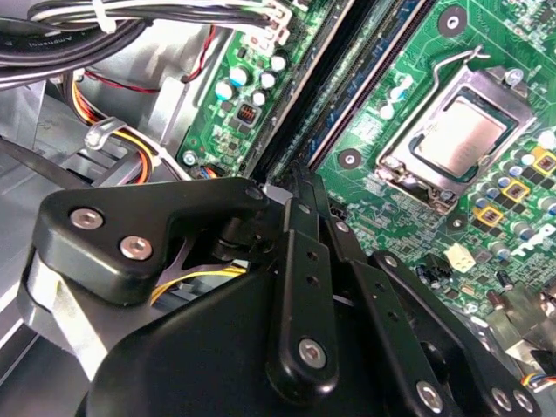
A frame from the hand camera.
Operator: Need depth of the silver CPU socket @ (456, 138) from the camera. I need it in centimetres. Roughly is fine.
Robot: 17 cm.
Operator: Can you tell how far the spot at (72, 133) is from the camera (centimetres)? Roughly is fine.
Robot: 16 cm.
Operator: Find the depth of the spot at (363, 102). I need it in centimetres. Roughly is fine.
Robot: 17 cm.
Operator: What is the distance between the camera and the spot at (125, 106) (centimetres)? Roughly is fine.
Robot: 19 cm.
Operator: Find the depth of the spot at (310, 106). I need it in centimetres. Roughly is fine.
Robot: 16 cm.
